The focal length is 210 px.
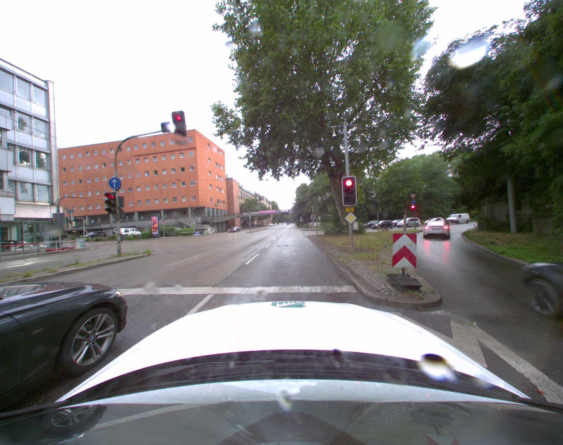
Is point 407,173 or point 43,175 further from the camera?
point 407,173

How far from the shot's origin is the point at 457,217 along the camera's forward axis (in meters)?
40.3

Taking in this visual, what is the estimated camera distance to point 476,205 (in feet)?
66.8

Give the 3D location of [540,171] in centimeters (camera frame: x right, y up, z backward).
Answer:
(979, 187, -807)

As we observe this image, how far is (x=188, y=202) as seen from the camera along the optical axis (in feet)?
186

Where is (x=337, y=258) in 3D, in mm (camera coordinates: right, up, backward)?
(2025, -1441, -8177)

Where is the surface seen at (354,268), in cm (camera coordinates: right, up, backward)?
(209, -141, -638)

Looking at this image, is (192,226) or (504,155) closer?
(504,155)

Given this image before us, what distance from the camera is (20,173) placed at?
21031 millimetres

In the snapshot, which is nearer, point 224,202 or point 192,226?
point 192,226

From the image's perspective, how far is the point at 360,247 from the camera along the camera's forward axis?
11.2m

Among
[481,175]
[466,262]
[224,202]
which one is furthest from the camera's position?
[224,202]

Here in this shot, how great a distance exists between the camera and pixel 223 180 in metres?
72.0

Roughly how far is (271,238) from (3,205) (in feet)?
73.2

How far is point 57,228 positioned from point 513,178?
123 ft

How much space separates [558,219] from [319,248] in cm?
1101

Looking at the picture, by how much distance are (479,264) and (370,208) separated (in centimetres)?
5979

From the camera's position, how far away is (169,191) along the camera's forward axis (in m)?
57.7

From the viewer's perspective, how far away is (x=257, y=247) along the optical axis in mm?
14110

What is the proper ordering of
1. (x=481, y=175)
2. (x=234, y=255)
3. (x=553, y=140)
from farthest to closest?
(x=481, y=175) > (x=234, y=255) > (x=553, y=140)

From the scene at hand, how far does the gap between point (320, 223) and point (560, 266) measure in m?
50.6

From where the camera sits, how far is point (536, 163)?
8.38 meters

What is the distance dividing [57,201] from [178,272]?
27994 millimetres
